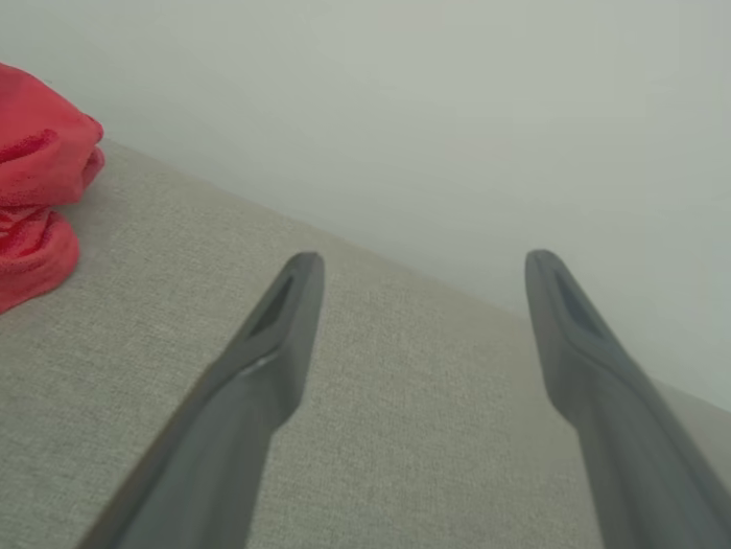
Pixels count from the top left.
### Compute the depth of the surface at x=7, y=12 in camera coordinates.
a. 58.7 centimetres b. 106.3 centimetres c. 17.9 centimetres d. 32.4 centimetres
a.

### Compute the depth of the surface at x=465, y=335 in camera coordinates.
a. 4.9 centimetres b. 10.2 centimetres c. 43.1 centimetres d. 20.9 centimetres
c.

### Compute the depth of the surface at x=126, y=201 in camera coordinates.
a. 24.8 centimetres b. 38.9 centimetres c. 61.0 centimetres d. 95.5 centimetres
b.

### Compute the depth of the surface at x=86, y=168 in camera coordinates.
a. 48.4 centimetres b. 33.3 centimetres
b.

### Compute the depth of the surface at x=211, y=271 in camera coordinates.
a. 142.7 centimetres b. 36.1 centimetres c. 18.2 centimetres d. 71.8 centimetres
b.

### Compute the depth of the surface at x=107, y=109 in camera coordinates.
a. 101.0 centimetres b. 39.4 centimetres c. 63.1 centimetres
c.

